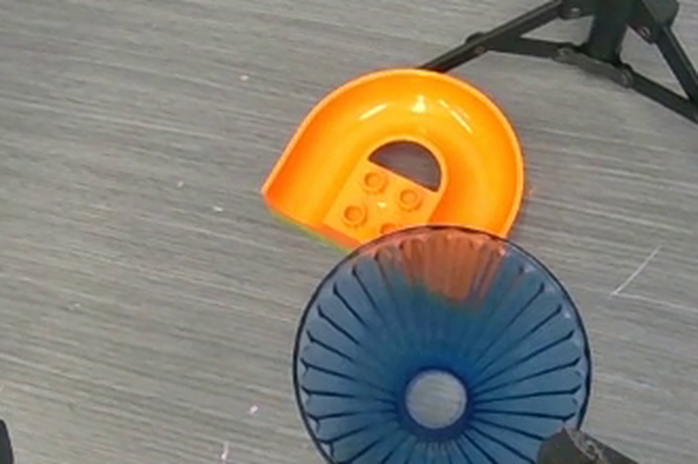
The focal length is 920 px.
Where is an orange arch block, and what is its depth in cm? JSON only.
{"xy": [342, 197], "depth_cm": 36.7}
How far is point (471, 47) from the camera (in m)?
0.37
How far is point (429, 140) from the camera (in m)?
0.37
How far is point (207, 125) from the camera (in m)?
0.41
